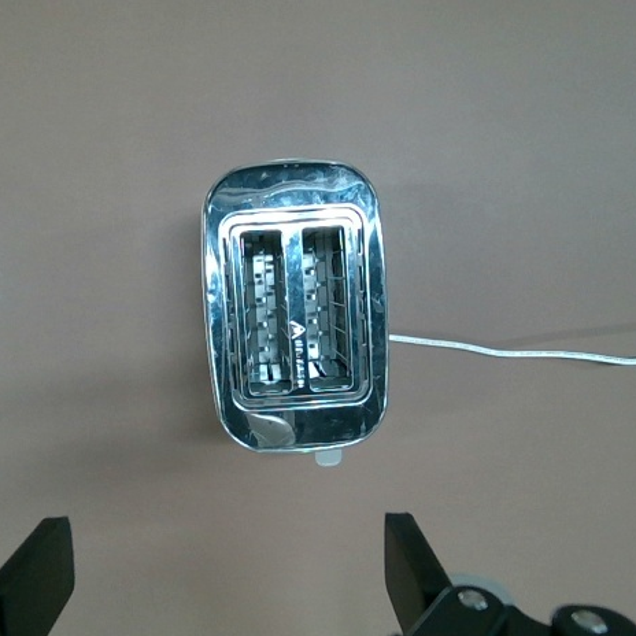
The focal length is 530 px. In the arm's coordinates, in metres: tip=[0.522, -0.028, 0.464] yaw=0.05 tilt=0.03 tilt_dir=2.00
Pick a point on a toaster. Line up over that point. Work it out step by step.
Toaster: pixel (295, 322)
Going straight down, the gripper lands at: (252, 371)
Offset right in the picture ≈ 0.037 m
Offset up in the picture ≈ 0.041 m
Picture right, in the arm's axes = (cos(yaw), sin(yaw)) = (cos(0.05), sin(0.05)) = (0.999, 0.050)
Picture up, in the arm's axes = (-sin(yaw), cos(yaw)) = (-0.050, 0.999)
Move = offset right × picture right + offset up × picture up = 0.037 × (0.999, 0.050) + 0.041 × (-0.050, 0.999) = (0.035, 0.043) m
New position = tip + move = (0.522, -0.028) + (0.035, 0.043) = (0.557, 0.015) m
Distance to move = √(0.035² + 0.043²) = 0.055 m
Lined up before the move (within 0.02 m)? 0.055 ≥ 0.02, so no
